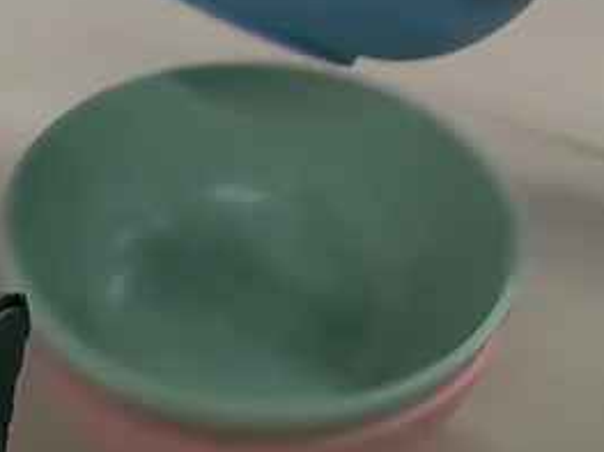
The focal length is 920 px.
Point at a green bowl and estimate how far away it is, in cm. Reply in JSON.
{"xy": [265, 251], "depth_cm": 30.1}
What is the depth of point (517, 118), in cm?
40.9
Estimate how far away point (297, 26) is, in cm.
22.6
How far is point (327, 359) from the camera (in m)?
0.275
